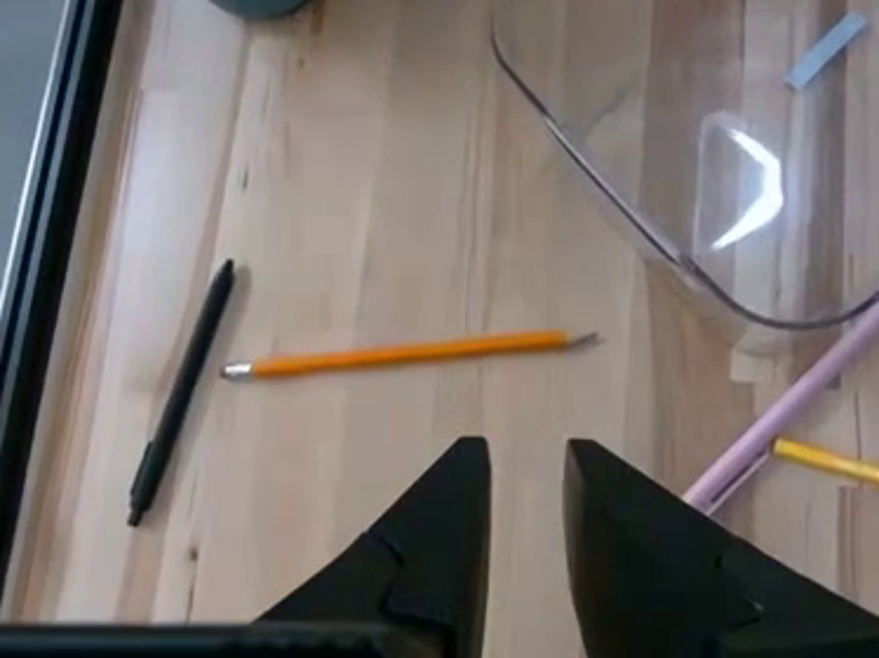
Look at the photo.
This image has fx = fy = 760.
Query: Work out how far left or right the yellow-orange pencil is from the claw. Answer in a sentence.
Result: The sideways correction needed to align the end effector with the yellow-orange pencil is 4 centimeters left.
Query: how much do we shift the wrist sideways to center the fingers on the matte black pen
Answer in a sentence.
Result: In the left-right direction, the matte black pen is displaced from the claw by 16 centimeters left.
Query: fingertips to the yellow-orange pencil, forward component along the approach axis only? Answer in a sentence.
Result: Depth-wise, along the approach, the yellow-orange pencil lies in front of the fingers by 25 centimeters.
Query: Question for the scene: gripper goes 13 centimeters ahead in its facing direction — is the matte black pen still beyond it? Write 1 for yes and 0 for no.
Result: 1
